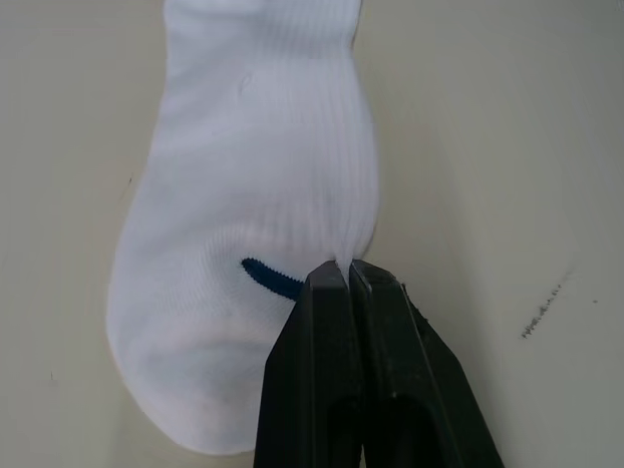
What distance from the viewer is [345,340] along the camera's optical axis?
0.211ft

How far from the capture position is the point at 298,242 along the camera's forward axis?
0.327ft

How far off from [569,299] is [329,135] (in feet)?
0.248

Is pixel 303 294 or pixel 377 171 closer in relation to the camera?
pixel 303 294

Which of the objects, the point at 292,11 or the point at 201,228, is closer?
the point at 201,228

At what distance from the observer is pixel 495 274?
4.08 inches

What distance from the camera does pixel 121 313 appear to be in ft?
0.327

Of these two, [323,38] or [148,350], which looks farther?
[323,38]

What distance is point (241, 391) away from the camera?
0.087m

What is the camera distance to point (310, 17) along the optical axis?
0.140m

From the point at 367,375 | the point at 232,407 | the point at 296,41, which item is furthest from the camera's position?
the point at 296,41

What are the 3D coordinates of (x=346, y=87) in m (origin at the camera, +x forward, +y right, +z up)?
(0.120, 0.011, 0.044)

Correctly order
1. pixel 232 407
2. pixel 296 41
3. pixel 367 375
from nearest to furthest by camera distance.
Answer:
pixel 367 375, pixel 232 407, pixel 296 41

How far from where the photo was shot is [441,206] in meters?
0.111

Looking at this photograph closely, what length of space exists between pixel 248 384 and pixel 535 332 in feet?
0.231

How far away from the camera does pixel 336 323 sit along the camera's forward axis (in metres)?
0.067

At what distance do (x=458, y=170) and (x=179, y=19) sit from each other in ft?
0.394

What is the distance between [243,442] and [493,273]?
2.91 inches

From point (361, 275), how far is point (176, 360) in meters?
0.047

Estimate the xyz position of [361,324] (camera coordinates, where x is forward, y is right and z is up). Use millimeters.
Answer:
(70, 9, -16)

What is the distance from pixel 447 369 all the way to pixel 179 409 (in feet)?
0.196

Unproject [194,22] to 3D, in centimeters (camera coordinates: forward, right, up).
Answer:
(14.7, -4.4, 8.0)

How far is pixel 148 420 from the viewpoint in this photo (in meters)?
0.091
